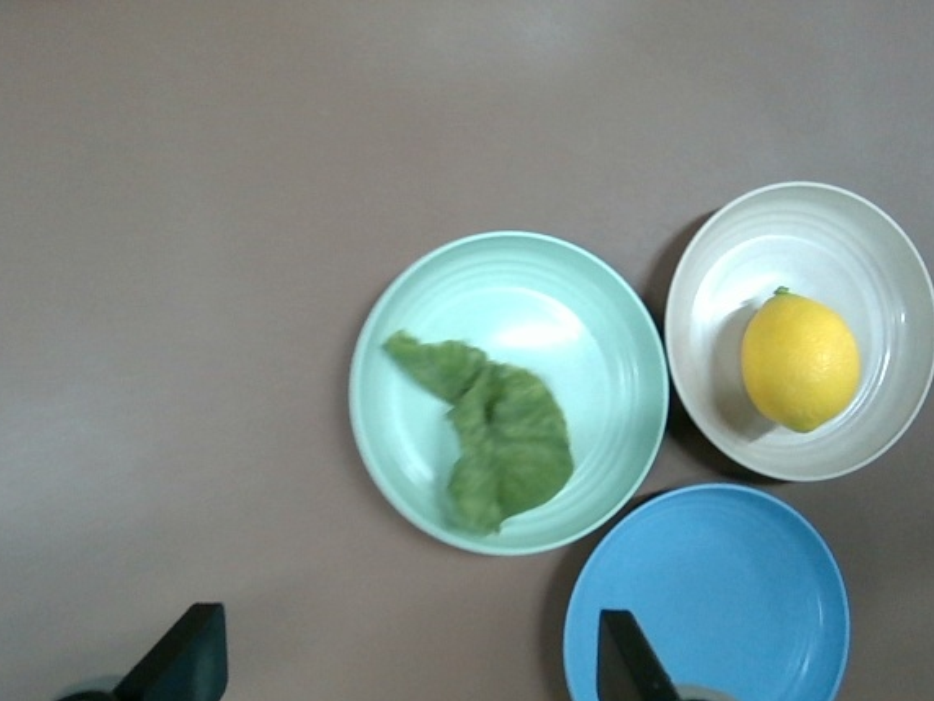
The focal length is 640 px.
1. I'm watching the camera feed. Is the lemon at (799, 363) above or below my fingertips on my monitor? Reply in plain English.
The lemon at (799, 363) appears above the fingertips in the picture.
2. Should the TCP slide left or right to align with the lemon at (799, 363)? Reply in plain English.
Aligning the TCP with the lemon at (799, 363) requires a shift to the right.
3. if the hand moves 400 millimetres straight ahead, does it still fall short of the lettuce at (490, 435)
No
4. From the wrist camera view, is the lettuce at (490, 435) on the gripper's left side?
No
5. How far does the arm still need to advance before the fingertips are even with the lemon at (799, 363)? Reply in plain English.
The approach-axis offset between the TCP and the lemon at (799, 363) is 214 millimetres.
